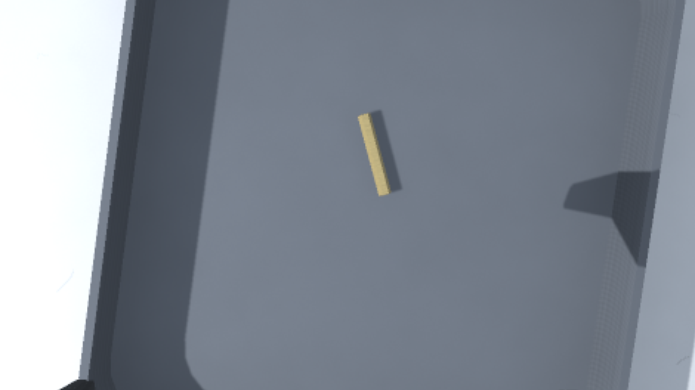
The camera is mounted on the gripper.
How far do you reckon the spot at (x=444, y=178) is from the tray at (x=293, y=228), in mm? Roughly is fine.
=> 65
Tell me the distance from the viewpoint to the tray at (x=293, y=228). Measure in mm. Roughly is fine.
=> 255
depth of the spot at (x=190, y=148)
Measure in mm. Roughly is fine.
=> 252
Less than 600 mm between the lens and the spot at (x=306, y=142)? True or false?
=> True
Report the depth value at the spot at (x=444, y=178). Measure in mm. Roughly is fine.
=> 258
